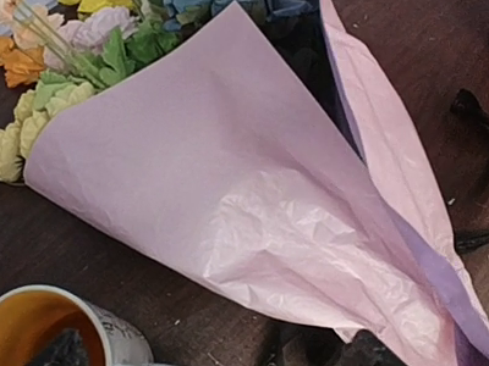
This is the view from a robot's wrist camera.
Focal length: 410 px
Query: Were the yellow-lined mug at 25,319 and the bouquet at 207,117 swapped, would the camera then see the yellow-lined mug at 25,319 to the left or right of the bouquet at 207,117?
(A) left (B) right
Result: B
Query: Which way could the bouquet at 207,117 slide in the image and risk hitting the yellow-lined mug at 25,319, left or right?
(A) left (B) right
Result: A
